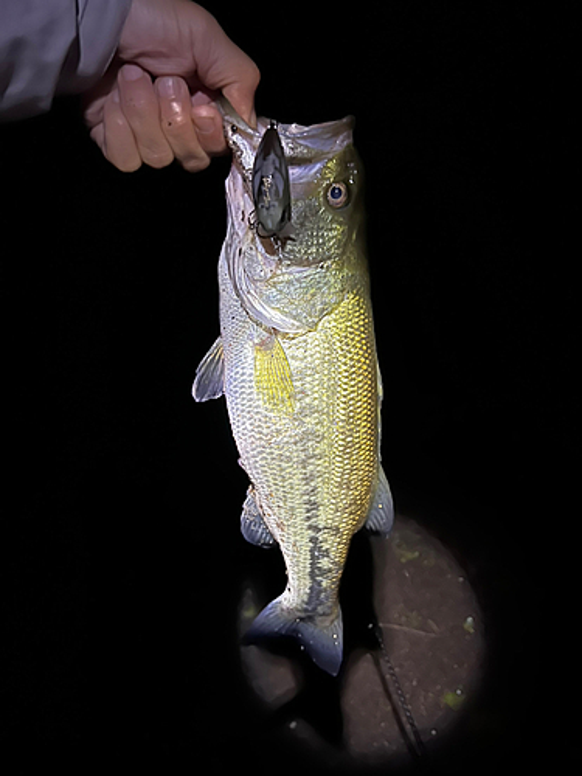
### Report the longest visible dimension of the fishing lure at (270, 185). Report lengths in cm.
about 6.0 centimeters

### What gripper opening do I need for the fishing lure at (270, 185) in cm?
about 1.8 centimeters

### How far away from the viewer does the fish at (300, 363) sit in cm?
about 44.2 centimeters

### Along its longest axis, how long is the fish at (300, 363) in cm?
about 35.5 centimeters

### What distance separates the fish at (300, 363) from the fishing lure at (270, 185) in cm?
about 12.2 centimeters

